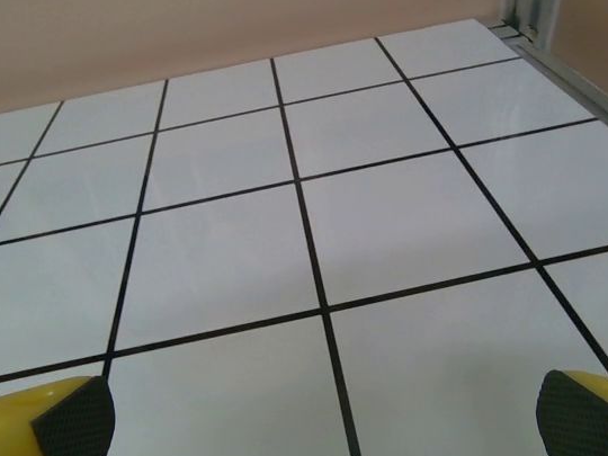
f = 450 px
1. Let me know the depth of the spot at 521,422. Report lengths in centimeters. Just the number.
15.3
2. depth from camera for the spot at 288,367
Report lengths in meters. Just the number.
0.183
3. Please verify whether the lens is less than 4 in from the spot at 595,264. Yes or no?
No
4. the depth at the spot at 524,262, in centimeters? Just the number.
20.3
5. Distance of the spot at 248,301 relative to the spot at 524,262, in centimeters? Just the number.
13.1
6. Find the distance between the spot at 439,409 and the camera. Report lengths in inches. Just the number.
6.3
